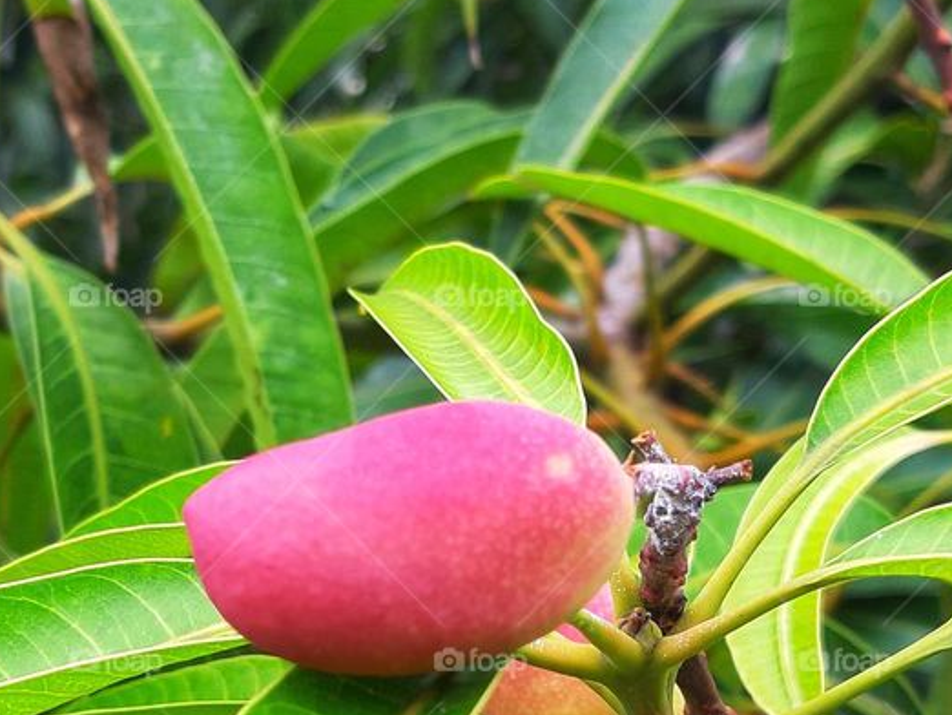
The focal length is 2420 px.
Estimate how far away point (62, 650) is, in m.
0.396
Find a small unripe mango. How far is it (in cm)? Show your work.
Location: (413, 537)
Edge pixels: (197, 569), (633, 504)
Size in the image = sqrt((633 - 197)^2 + (569 - 504)^2) = 441 px
Real size ≈ 6.7 cm
Distance from the camera = focal length * real size / size in the image = 2420 * 6.7 / 441 = 36.8 cm
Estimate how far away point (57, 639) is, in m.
0.398
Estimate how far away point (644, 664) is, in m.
0.407
